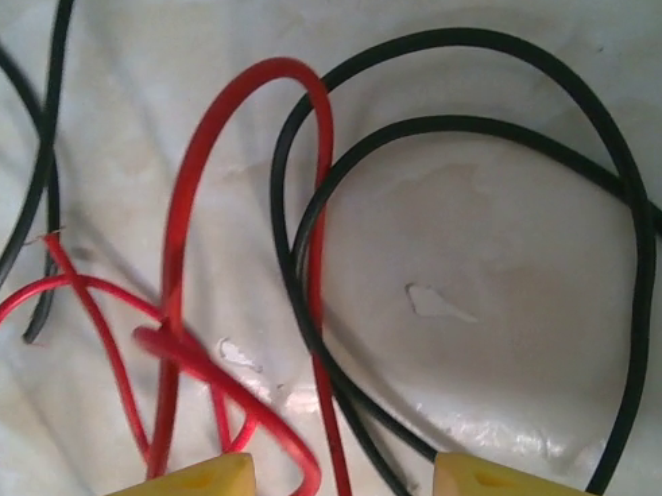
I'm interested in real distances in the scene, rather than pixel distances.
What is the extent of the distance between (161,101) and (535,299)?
0.10 m

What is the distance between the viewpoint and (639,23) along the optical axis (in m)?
0.10

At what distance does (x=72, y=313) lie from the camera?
0.489 ft

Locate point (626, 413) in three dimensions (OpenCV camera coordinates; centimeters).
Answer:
(6.0, 3.4, 10.4)

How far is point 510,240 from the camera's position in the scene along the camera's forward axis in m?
0.11

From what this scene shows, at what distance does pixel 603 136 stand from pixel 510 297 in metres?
0.04

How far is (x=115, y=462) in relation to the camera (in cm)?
15.3

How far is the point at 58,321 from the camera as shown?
15.1 centimetres

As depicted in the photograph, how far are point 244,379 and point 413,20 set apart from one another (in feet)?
0.30

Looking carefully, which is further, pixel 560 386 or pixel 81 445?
pixel 81 445

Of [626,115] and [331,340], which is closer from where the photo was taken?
[626,115]

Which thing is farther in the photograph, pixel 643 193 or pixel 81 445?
pixel 81 445

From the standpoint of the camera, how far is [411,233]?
11.5 cm

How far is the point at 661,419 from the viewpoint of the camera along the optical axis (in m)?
0.10

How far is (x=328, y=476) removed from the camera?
0.430ft

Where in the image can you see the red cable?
(179, 220)

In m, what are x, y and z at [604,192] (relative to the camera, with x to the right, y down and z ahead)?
(0.053, -0.011, 0.102)

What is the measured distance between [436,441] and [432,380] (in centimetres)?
1.5
